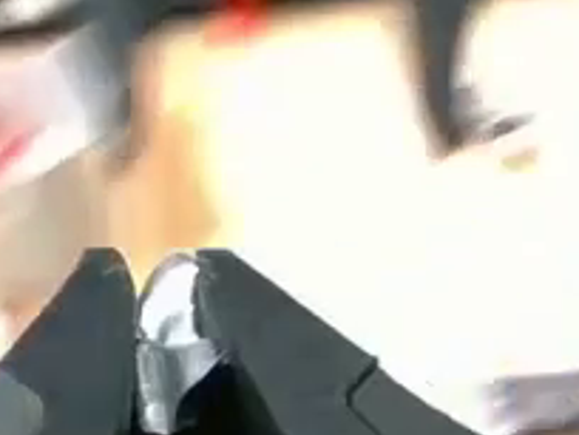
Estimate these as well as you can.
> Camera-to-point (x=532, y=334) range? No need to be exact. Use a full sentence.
The picture puts point (x=532, y=334) at a depth of 16 inches.
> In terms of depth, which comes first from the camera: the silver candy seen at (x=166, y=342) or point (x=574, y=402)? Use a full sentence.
Weighing the silver candy seen at (x=166, y=342) against point (x=574, y=402) for camera distance, the nearer is the silver candy seen at (x=166, y=342).
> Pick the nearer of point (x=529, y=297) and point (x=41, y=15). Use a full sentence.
Of point (x=529, y=297) and point (x=41, y=15), nearest the camera position is point (x=529, y=297).
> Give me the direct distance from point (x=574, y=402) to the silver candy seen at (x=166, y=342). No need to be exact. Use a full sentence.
distance from point (x=574, y=402) to the silver candy seen at (x=166, y=342) is roughly 12 inches
